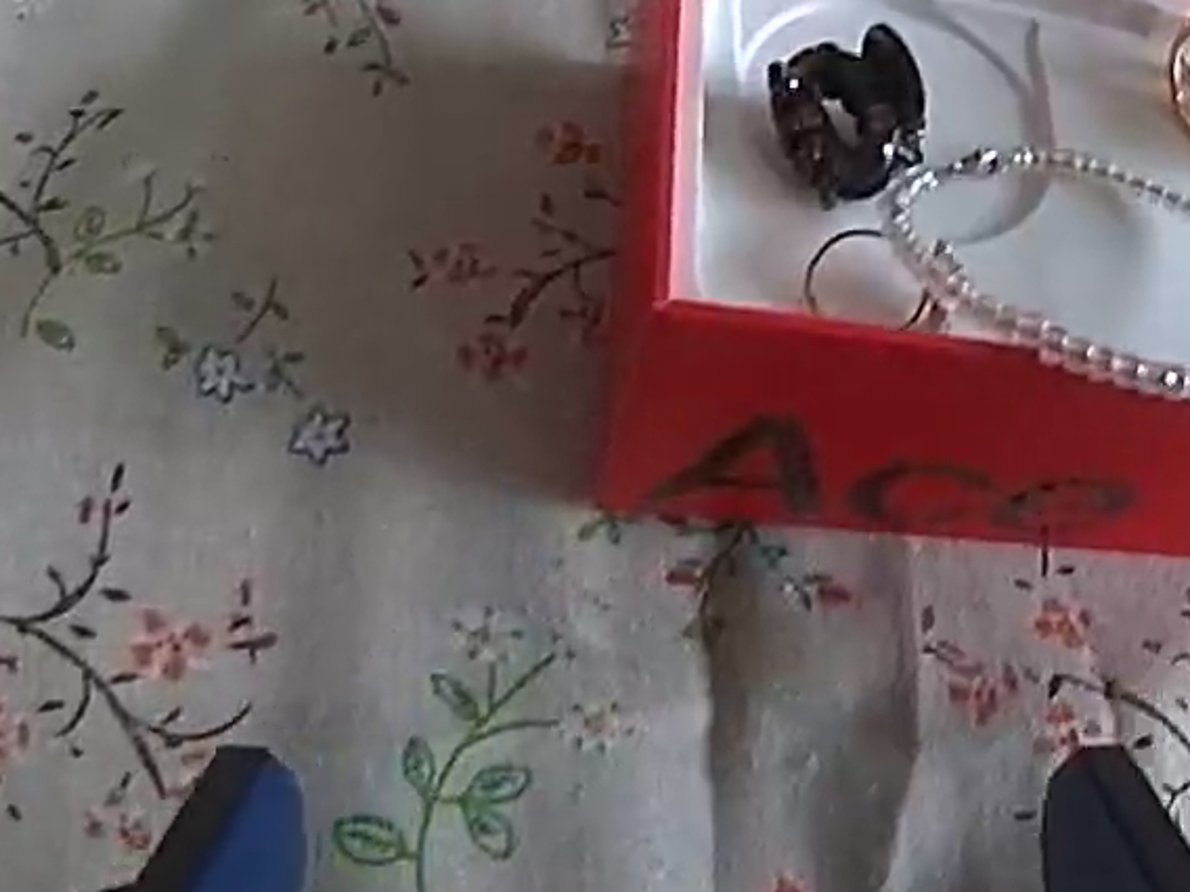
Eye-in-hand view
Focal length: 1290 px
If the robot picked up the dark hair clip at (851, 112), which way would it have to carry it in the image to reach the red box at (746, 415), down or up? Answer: down
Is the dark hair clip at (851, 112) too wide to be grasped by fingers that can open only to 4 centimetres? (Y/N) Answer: N
